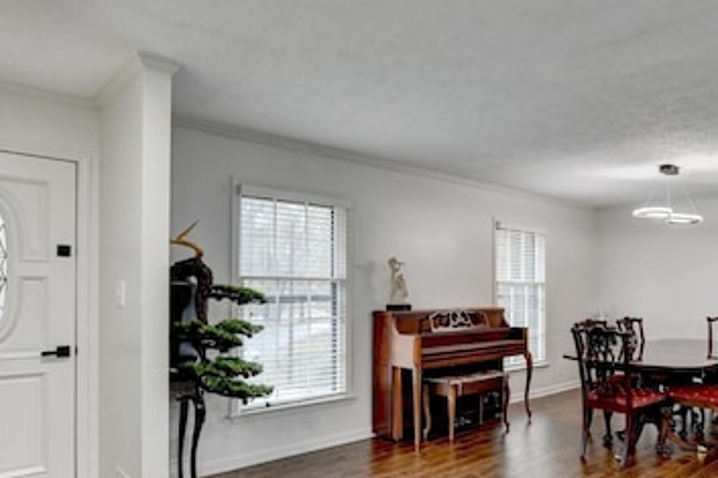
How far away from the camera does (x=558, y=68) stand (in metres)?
2.93

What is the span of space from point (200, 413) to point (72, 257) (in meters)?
1.20

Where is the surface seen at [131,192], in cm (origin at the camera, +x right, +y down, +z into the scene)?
(-116, -23, 328)

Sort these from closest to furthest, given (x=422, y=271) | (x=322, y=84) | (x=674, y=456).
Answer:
(x=322, y=84) < (x=674, y=456) < (x=422, y=271)

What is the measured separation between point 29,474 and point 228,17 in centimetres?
279

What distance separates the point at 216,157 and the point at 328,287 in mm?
1316

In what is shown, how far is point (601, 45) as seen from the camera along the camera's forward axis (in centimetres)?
263

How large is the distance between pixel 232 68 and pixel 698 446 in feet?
13.7

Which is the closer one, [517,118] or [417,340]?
[517,118]

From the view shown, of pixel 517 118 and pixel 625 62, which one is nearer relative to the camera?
pixel 625 62

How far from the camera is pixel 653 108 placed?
11.3ft

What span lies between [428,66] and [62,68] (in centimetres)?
191

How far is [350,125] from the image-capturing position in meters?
4.14

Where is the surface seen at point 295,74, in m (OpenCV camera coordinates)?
(-0.31, -0.88, 3.25)

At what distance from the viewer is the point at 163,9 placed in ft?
8.55

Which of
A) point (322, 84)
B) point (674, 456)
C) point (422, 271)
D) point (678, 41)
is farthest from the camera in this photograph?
point (422, 271)

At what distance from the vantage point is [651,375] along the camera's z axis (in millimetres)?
4489

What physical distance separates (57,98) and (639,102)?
137 inches

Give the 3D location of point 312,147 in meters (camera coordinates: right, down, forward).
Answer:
(-0.33, -0.71, 4.74)

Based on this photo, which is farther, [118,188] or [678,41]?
[118,188]

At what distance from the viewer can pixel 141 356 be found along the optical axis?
3.06 meters

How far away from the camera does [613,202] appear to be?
6970mm

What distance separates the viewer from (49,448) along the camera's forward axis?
11.9ft
